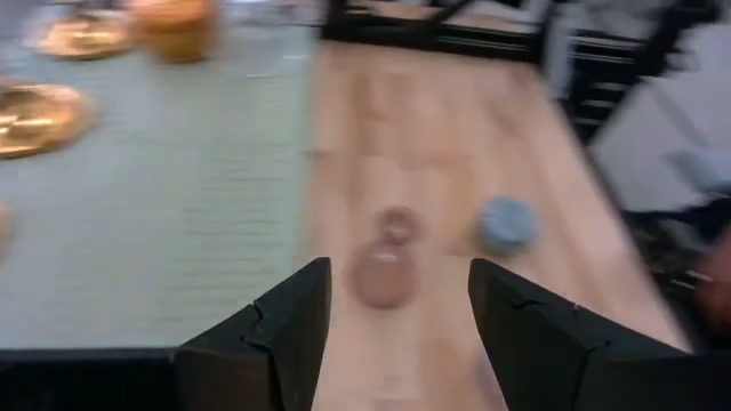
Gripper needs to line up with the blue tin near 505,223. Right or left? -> right
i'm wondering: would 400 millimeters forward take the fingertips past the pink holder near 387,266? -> yep
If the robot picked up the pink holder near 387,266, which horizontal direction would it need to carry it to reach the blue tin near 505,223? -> right
